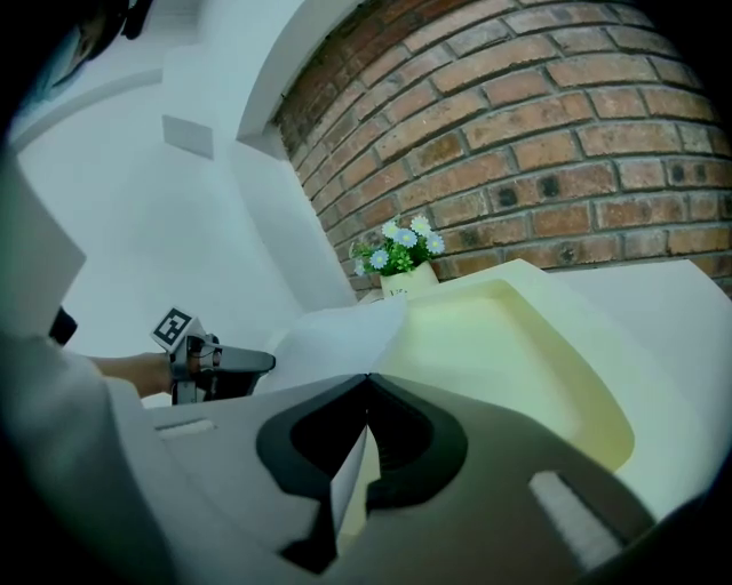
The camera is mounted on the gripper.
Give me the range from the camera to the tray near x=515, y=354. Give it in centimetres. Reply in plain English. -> The tray near x=515, y=354 has a depth from the camera of 15.6 centimeters.
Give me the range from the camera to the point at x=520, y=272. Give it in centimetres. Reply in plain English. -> The point at x=520, y=272 has a depth from the camera of 18.9 centimeters.
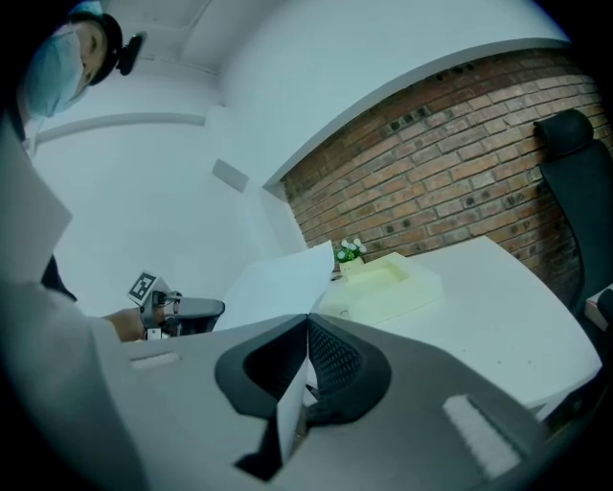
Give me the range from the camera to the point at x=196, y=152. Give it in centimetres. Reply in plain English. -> The point at x=196, y=152 has a depth from the camera of 70.5 centimeters.
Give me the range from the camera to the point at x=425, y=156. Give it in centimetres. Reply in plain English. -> The point at x=425, y=156 has a depth from the camera of 43.3 centimeters.
